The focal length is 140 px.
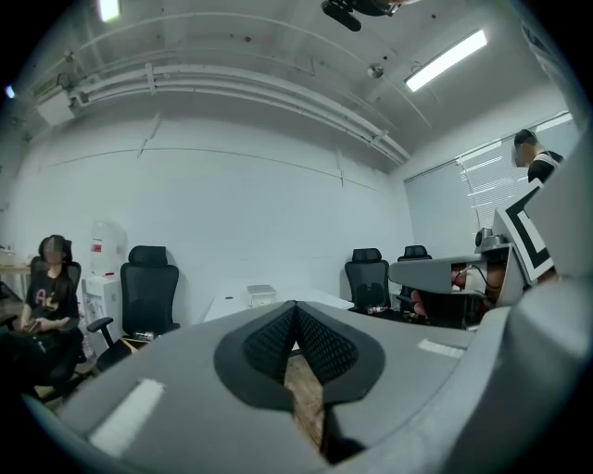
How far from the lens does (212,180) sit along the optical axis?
1197mm

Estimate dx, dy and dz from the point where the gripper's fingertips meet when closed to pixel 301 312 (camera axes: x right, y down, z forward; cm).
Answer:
(-0.5, 0.4, -1.6)

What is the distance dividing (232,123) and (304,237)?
168.2cm

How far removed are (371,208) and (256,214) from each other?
1852 millimetres

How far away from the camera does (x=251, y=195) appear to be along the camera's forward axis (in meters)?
1.346

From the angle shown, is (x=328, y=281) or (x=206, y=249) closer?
(x=206, y=249)

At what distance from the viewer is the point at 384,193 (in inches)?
98.65

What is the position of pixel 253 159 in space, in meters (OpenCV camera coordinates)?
(-0.490, -0.842, 1.421)

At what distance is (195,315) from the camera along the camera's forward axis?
3.080 feet

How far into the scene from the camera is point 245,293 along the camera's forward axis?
1143mm

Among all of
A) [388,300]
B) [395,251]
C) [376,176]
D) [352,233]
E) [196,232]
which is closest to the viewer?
[196,232]

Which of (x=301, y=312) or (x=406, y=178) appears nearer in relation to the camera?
(x=301, y=312)

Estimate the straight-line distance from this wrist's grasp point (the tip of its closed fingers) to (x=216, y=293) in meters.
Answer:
1.264

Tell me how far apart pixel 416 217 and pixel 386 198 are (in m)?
0.701

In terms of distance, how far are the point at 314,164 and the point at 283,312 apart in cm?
200.3

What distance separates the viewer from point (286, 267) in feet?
4.505

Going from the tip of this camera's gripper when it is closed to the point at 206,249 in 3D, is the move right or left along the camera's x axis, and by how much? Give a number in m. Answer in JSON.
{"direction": "left", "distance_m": 0.798}

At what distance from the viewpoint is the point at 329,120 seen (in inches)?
61.58

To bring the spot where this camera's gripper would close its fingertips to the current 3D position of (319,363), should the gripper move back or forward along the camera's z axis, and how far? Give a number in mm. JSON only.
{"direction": "back", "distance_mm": 39}

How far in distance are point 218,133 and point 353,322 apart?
77.42 inches

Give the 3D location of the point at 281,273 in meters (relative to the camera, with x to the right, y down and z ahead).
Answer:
(-0.156, 0.385, 1.337)

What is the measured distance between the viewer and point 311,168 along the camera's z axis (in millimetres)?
1756

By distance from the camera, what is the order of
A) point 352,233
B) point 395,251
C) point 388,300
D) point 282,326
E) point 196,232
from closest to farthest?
point 282,326 < point 196,232 < point 388,300 < point 352,233 < point 395,251

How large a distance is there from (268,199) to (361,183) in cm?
167.9

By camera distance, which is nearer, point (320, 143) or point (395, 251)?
point (320, 143)

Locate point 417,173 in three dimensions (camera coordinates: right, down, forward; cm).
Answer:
(242.3, -123.1, 216.7)

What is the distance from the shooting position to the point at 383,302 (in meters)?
1.374
